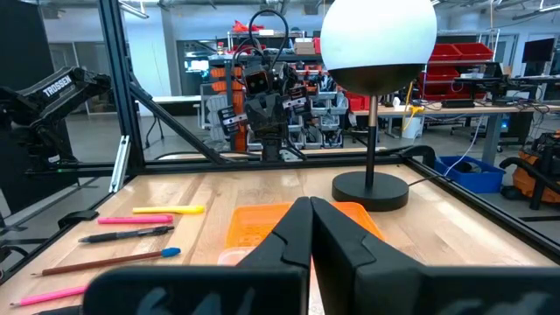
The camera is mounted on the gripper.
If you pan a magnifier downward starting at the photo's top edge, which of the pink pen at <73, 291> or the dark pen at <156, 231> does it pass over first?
the dark pen

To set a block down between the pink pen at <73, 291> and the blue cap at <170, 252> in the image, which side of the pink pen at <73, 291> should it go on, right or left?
right

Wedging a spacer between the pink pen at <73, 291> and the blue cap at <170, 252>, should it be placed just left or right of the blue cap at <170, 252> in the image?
left

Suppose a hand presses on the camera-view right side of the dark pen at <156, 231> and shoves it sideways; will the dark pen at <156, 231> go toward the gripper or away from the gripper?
away from the gripper

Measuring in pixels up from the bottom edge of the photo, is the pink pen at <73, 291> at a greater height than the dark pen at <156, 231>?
no

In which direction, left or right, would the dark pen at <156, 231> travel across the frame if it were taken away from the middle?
left

